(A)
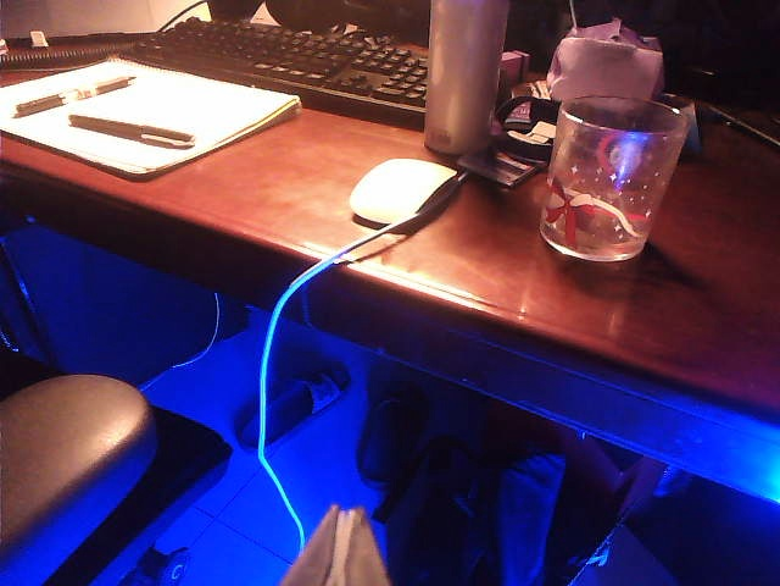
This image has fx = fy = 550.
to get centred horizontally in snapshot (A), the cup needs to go left.
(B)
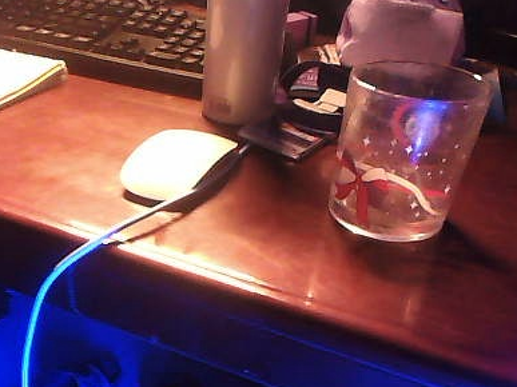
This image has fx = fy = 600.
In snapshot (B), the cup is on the right.
